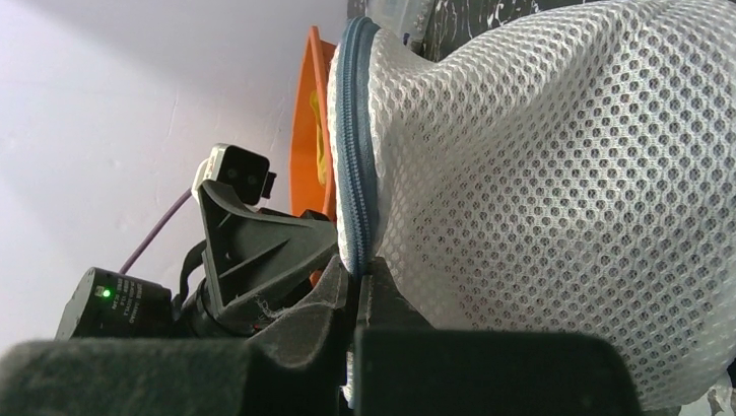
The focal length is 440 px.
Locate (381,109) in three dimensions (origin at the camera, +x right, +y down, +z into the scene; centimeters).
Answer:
(0.4, -2.7, 12.3)

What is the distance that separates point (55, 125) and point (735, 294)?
3.105ft

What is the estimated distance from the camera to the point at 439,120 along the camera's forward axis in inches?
5.08

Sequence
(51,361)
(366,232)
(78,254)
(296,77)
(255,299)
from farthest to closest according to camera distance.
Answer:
1. (296,77)
2. (78,254)
3. (255,299)
4. (366,232)
5. (51,361)

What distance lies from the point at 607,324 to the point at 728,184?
0.177ft

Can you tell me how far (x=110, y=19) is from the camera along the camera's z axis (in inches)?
32.55

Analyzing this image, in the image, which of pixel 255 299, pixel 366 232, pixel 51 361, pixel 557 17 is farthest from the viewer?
pixel 255 299

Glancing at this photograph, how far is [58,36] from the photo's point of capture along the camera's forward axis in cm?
80.0

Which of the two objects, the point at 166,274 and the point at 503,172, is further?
the point at 166,274

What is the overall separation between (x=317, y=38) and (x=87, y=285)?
45.0 centimetres

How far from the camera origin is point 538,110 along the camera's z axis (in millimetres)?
134

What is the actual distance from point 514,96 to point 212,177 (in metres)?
0.270

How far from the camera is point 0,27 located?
0.777m

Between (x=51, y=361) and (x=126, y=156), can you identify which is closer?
(x=51, y=361)

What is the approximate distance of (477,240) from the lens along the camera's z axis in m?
0.142

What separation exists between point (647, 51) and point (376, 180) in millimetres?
92

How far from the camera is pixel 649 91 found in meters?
0.128

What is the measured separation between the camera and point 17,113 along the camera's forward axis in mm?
771

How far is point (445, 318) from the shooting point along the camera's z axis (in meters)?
0.143

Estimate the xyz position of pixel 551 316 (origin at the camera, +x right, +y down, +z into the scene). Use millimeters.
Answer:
(60, 35, 139)

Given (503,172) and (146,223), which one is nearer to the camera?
(503,172)

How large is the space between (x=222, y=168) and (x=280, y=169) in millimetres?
544

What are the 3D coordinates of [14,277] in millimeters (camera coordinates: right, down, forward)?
(-588, 116, 744)
